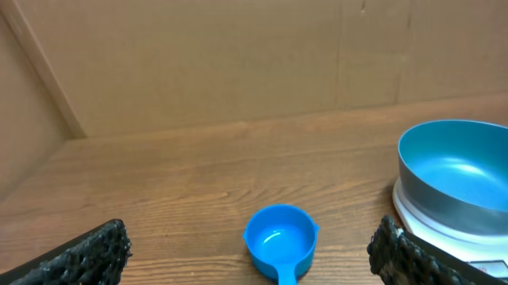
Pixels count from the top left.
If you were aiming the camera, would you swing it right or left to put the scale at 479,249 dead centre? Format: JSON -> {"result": "right"}
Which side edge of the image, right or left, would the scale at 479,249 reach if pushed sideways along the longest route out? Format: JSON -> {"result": "left"}
